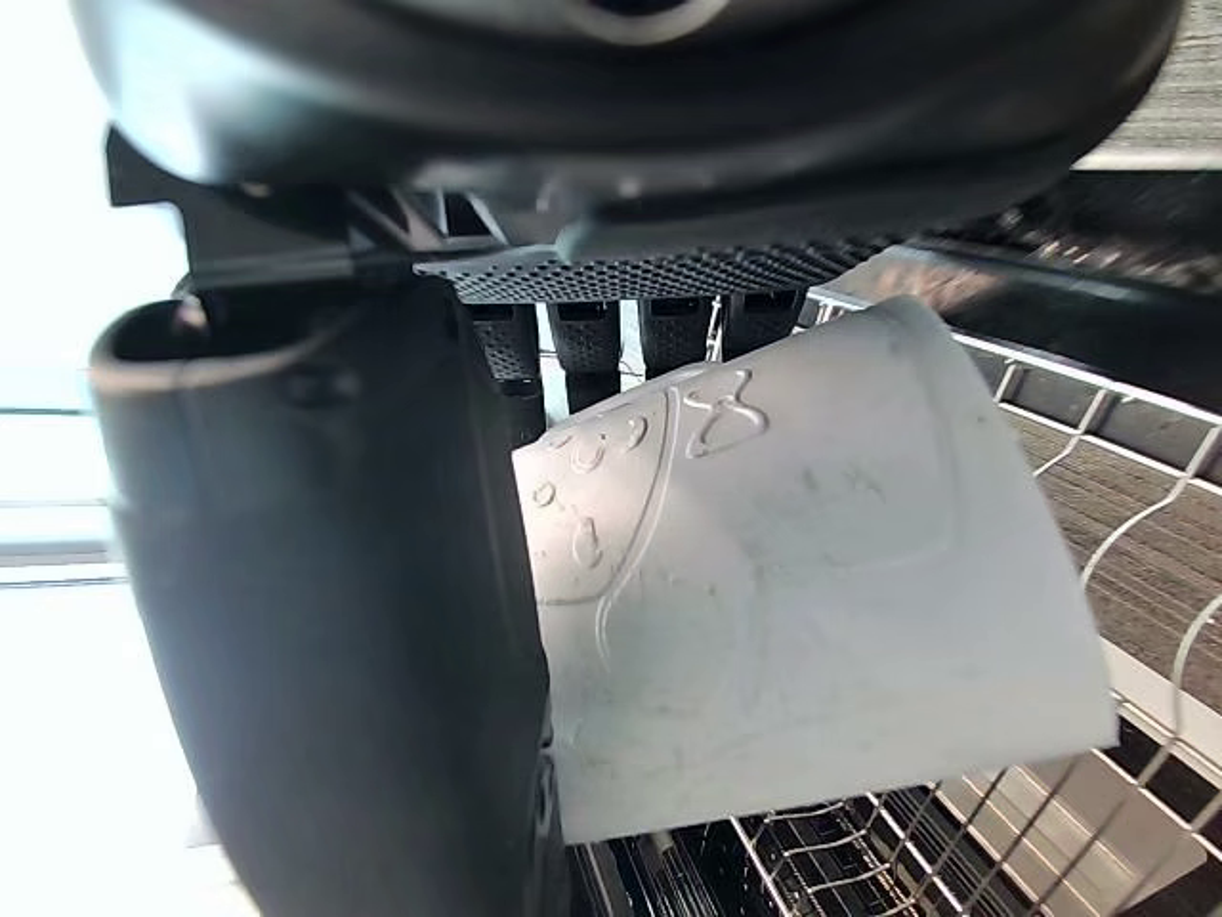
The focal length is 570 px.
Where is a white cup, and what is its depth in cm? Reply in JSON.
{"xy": [823, 574], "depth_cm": 7.3}
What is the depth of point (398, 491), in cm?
4.8
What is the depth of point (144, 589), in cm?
4.3
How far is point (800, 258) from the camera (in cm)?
7.7
